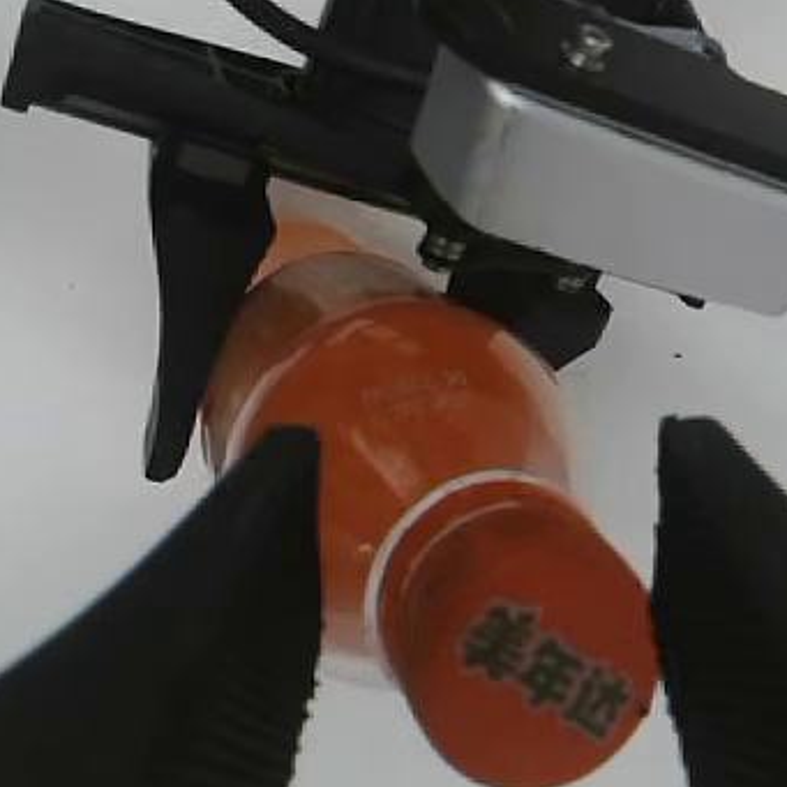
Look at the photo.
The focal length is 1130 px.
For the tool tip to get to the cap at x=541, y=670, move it 0.2 inches right, 0.6 inches down and 0.3 inches back.
